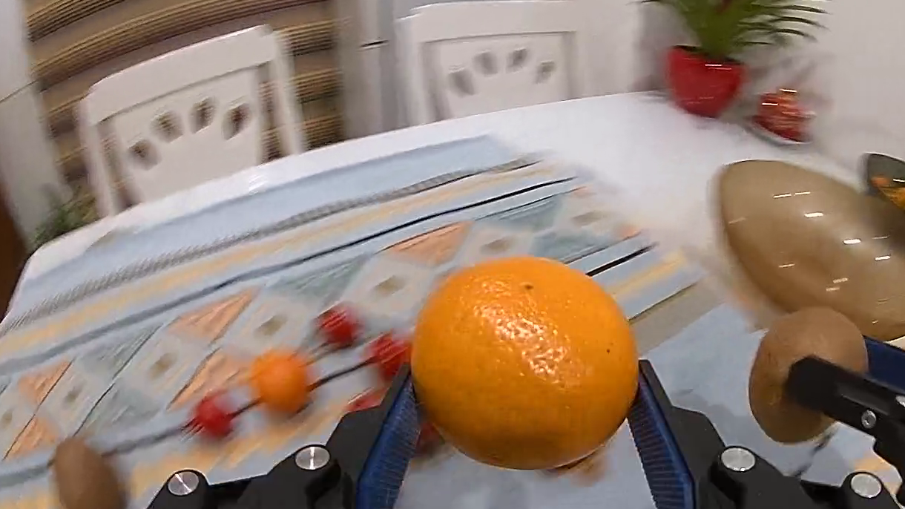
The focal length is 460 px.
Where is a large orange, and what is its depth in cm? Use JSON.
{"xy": [524, 356], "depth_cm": 8.9}
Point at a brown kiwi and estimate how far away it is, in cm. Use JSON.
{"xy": [820, 332], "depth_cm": 15.2}
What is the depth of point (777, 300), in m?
0.324
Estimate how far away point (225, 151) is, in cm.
60.5
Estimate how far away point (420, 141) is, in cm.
60.2
